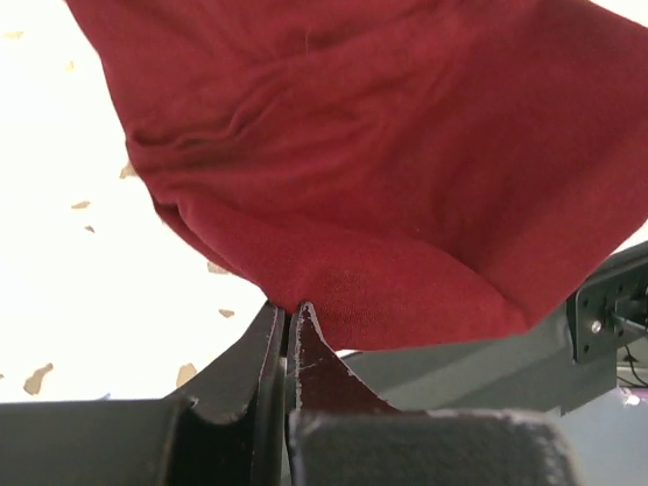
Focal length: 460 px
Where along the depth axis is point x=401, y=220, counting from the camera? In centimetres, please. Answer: I'd estimate 24.5 cm.
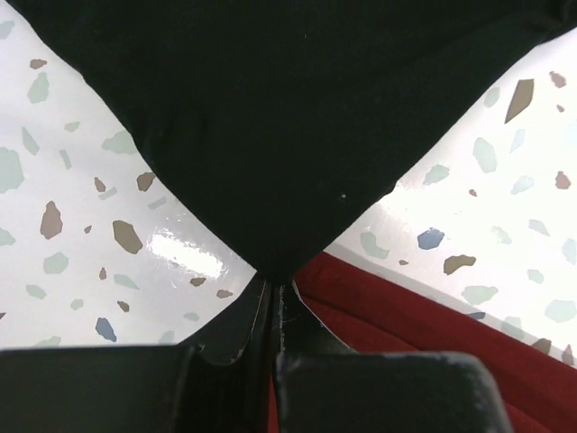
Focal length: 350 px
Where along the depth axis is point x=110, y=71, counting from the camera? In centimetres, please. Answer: I'd estimate 18.1 cm.
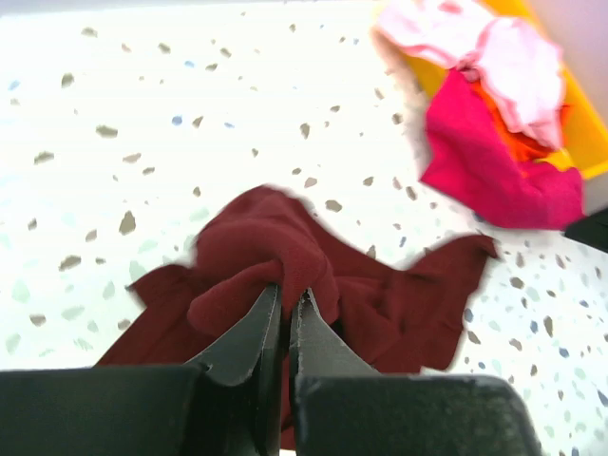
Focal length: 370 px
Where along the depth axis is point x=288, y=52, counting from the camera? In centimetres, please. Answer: I'd estimate 48.6 cm.
